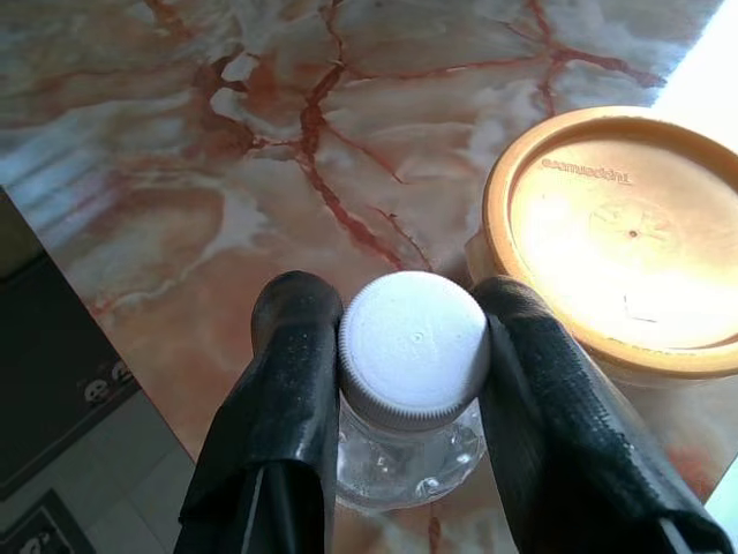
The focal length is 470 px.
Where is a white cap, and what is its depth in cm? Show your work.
Pixel: (413, 335)
Opposite edges: (414, 271), (414, 431)
Size in the image = 431 − 271 = 160 px
Real size ≈ 3.0 cm
Depth = focal length × real size ÷ size in the image = 470 × 3.0 ÷ 160 = 8.8 cm
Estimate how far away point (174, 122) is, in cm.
31.0
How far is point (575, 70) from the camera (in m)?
0.313
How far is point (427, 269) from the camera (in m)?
0.246
